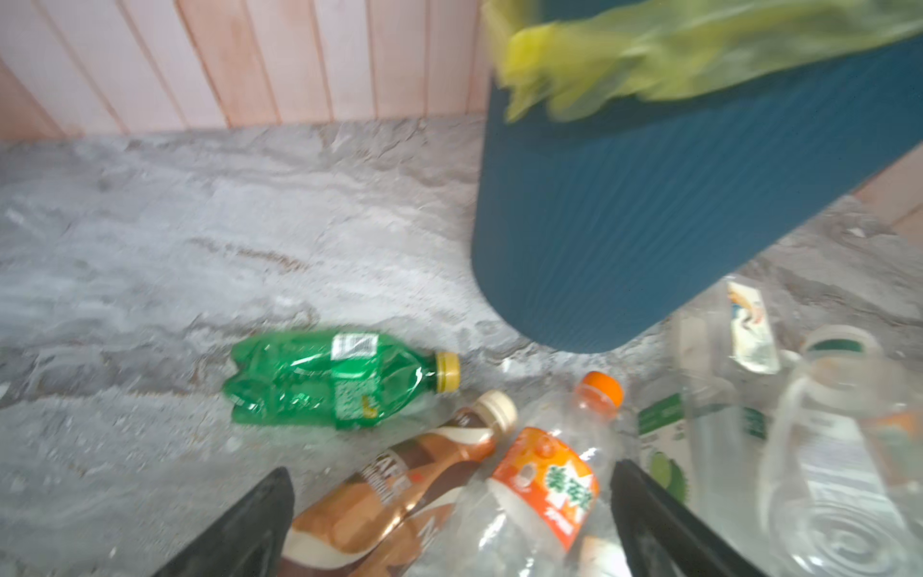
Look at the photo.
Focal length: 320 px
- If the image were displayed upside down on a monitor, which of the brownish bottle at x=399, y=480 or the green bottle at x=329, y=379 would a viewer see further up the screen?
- the brownish bottle
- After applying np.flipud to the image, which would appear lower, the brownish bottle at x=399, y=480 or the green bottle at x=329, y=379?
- the green bottle
